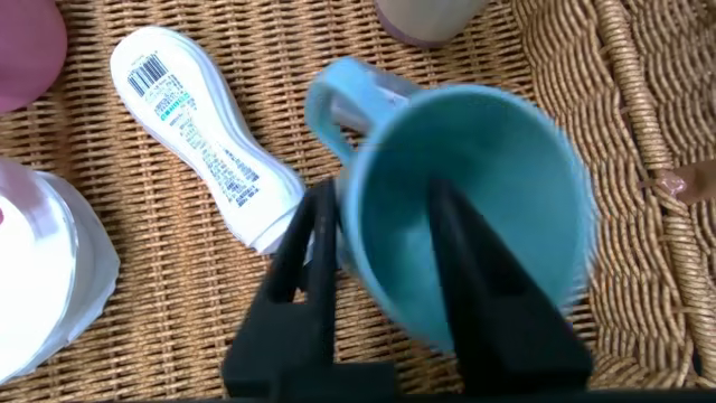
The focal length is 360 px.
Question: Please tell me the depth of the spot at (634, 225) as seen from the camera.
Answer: 0.173 meters

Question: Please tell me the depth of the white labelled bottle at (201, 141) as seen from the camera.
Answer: 0.172 meters

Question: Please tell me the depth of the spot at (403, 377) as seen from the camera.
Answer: 0.198 meters

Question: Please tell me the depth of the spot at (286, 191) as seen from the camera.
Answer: 0.170 meters

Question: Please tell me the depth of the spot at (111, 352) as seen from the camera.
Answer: 0.186 meters

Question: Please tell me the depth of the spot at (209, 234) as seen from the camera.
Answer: 0.200 meters

